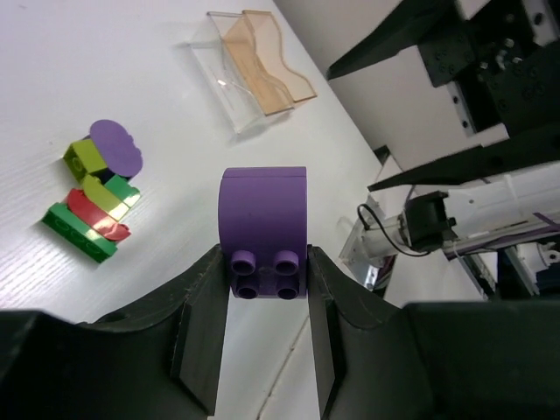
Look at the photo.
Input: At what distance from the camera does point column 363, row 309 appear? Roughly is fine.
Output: Approx. 8 centimetres
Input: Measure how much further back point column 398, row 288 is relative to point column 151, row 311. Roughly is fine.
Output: Approx. 60 centimetres
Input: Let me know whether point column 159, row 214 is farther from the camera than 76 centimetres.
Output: No
